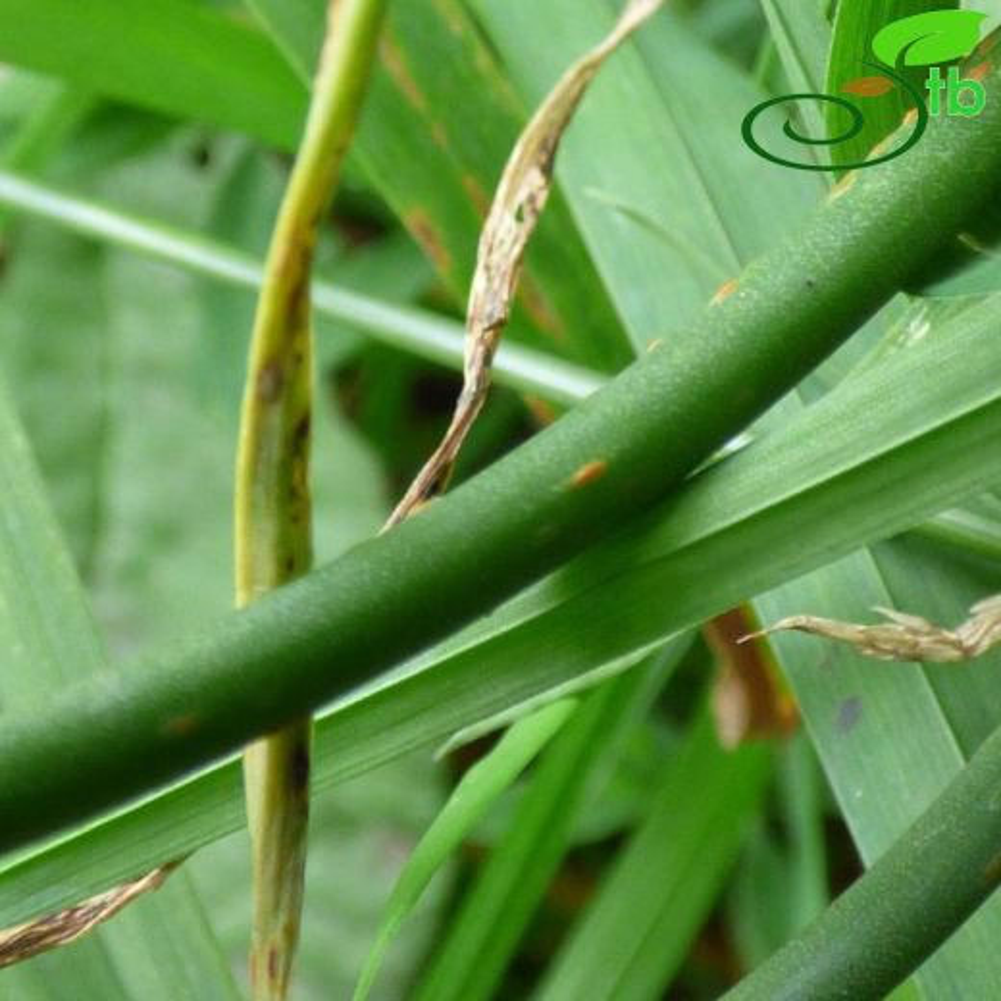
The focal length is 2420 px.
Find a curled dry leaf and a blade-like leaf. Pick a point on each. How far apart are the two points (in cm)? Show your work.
Curled dry leaf: at (747, 684), depth ≈ 19.9 cm
Blade-like leaf: at (663, 874), depth ≈ 20.2 cm
Difference across the image ≈ 1.8 cm
Depth difference = 20.2 - 19.9 = 0.3 cm
Total distance = sqrt(difference across the image^2 + depth difference^2) = sqrt(1.8^2 + 0.3^2) = 1.8 cm
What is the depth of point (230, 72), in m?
0.217
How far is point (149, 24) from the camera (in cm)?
20.8
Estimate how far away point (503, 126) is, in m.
0.195
